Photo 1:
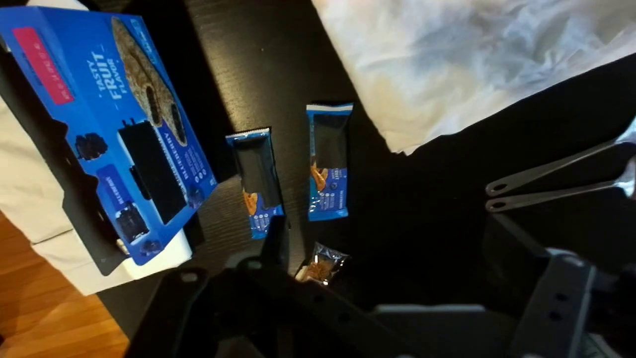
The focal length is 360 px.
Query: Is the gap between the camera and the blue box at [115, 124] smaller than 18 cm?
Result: no
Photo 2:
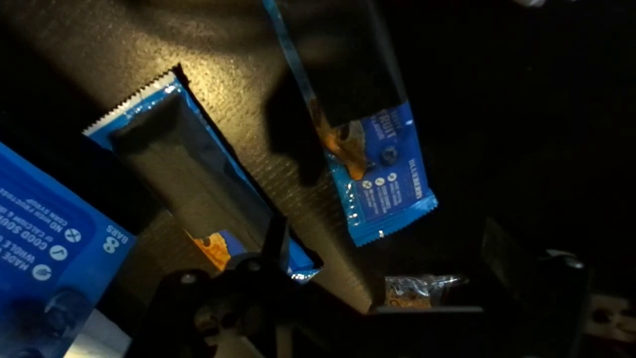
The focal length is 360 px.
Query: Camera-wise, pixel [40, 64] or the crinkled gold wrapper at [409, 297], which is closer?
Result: Pixel [40, 64], I think.
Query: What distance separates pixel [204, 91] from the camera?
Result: Depth: 16.4 cm.
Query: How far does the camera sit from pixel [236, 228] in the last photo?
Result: Close to 18.8 cm.
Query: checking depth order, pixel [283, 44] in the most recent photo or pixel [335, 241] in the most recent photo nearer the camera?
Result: Pretty sure it's pixel [283, 44] in the most recent photo.
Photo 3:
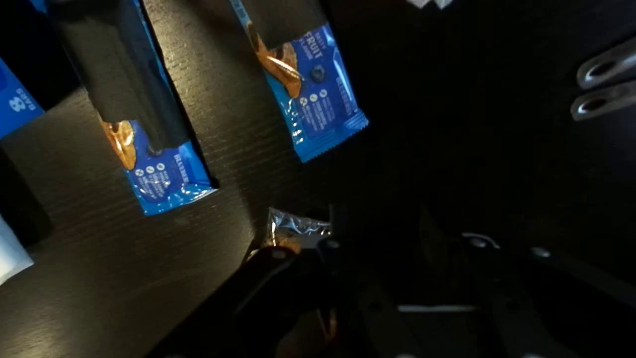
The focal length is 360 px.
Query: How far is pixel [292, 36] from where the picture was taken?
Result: 19.2 cm.
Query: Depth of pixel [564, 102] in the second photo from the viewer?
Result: It's roughly 17.7 cm from the lens.
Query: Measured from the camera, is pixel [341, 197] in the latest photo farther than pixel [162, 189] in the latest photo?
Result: yes
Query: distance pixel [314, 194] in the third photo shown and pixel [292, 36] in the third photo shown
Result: Around 11.2 cm.
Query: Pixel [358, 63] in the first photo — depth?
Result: 37.8 cm.
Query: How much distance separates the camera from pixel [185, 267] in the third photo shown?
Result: I'd say 28.1 cm.
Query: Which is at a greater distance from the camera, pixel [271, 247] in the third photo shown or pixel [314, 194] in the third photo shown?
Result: The farther one is pixel [314, 194] in the third photo shown.
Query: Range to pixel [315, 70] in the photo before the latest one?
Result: Pixel [315, 70] in the photo before the latest one sits about 15.9 cm away.
